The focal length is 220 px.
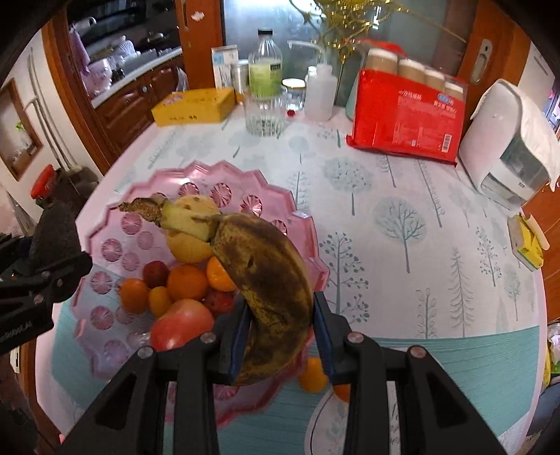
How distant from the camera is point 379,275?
0.247 m

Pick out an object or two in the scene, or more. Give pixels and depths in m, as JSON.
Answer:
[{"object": "brown-spotted banana", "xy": [266, 276], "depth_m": 0.094}, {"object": "round white placemat", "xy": [336, 420], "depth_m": 0.164}]

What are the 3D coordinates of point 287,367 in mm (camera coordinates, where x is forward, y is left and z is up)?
(139, -5, -94)

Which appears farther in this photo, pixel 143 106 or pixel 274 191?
pixel 143 106

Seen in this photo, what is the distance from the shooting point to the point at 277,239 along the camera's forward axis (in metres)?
0.100

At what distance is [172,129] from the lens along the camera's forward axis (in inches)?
15.43

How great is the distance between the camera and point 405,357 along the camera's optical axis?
65 mm

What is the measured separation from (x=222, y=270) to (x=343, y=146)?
319mm

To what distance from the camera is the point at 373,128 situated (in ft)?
1.042

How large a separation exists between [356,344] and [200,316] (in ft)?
0.431

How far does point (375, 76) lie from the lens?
0.251m

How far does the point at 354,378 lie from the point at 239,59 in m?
0.614

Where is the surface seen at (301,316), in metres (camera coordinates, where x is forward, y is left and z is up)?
(0.100, -0.010, -0.037)

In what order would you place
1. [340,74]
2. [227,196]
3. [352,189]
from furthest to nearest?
1. [340,74]
2. [352,189]
3. [227,196]

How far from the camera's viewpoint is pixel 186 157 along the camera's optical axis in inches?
13.44

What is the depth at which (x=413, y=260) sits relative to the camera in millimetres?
259

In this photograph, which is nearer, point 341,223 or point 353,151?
point 341,223

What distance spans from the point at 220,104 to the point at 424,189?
1.430 ft
